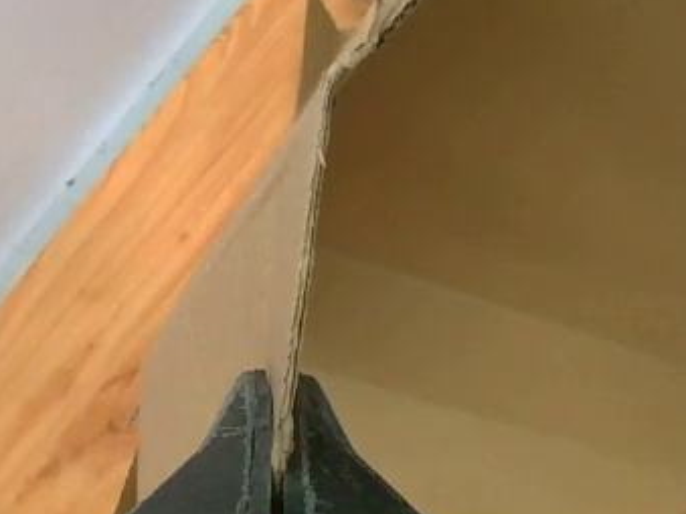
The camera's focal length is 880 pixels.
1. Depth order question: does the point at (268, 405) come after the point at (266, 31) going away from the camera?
no
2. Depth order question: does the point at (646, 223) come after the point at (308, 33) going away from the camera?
no
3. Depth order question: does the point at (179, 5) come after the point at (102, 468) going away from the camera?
yes
